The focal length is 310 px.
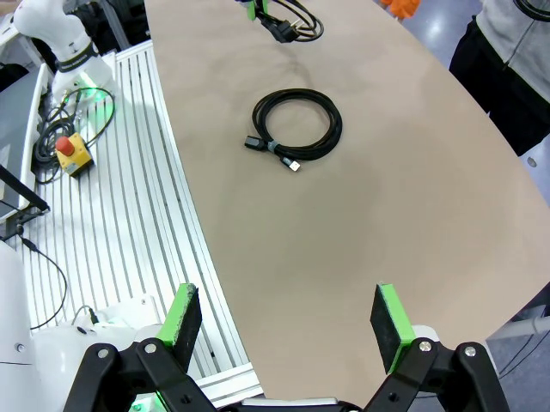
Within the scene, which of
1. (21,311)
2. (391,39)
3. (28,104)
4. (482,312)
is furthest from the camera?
(28,104)

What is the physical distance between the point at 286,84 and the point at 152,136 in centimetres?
36.0

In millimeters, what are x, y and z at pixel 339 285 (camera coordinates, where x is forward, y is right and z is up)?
(406, 85, -92)

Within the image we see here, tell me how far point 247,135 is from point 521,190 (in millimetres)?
519

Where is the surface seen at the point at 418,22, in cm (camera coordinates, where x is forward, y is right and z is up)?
(165.3, 96.8, 132.1)

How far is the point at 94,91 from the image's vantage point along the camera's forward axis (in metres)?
0.75

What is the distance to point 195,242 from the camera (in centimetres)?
59.3

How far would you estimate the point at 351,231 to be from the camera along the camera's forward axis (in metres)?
0.43

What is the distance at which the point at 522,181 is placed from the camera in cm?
45.7

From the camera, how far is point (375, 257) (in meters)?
0.42

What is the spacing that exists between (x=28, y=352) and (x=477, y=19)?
1202mm

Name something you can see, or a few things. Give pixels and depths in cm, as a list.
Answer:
- red-and-yellow stop button [71,154]: 62.2 cm

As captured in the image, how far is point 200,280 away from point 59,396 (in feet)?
1.15

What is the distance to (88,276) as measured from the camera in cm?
57.0

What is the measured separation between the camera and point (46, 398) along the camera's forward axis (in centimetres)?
21.1

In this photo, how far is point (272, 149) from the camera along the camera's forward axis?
475 millimetres

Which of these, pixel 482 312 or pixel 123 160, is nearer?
pixel 482 312

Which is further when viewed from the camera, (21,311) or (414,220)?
(414,220)
